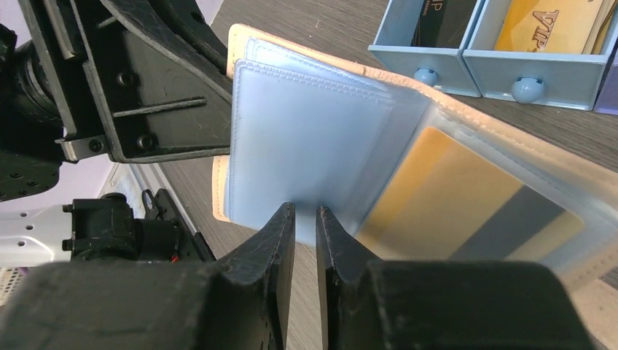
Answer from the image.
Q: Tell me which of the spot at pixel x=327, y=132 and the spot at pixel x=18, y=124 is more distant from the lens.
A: The spot at pixel x=18, y=124.
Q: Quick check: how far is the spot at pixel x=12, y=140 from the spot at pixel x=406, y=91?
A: 24.3 cm.
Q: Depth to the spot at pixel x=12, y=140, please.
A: 20.1 cm.
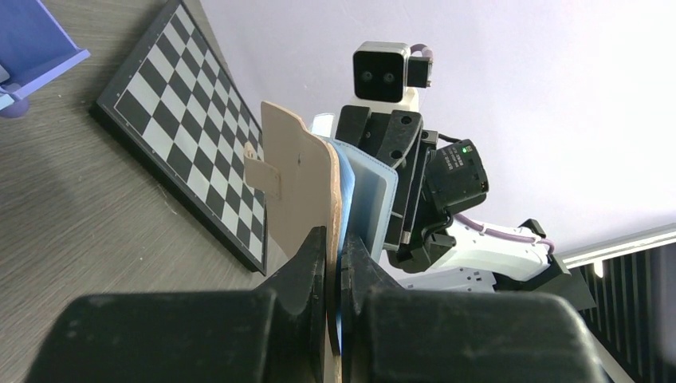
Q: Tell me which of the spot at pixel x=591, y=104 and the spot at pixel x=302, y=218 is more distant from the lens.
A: The spot at pixel x=591, y=104.
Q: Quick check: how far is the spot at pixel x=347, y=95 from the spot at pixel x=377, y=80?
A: 46.5 cm.
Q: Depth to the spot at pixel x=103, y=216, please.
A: 28.8 cm.
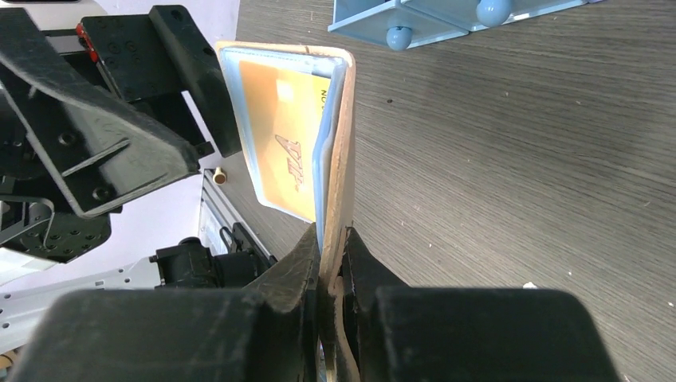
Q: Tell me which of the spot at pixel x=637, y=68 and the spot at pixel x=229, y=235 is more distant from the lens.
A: The spot at pixel x=229, y=235.
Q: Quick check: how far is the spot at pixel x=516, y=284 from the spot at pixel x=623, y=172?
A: 9.5 cm.
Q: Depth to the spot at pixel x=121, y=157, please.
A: 15.2 cm.
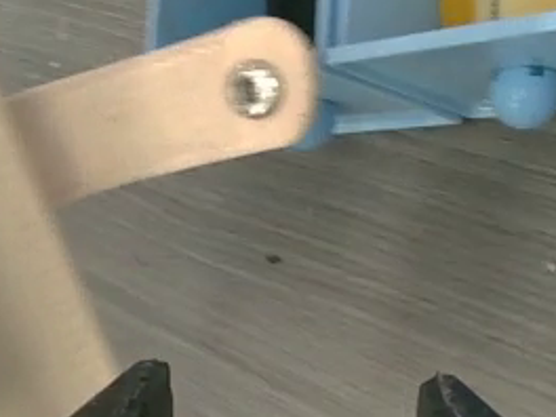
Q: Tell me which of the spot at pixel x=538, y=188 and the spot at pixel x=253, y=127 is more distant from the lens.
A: The spot at pixel x=538, y=188.
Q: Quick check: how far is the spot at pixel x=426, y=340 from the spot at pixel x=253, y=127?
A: 16.4 cm.
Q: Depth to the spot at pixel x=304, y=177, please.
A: 34.0 cm.
